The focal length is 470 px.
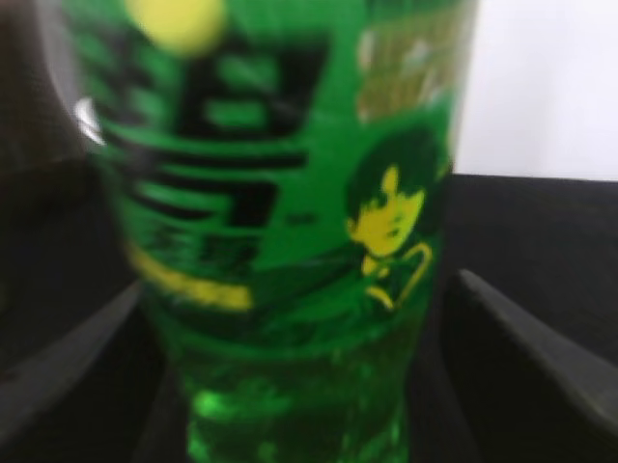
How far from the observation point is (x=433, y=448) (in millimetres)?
139

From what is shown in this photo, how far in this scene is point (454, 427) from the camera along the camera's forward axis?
143mm

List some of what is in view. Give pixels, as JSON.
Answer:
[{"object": "bottle", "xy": [290, 231]}]
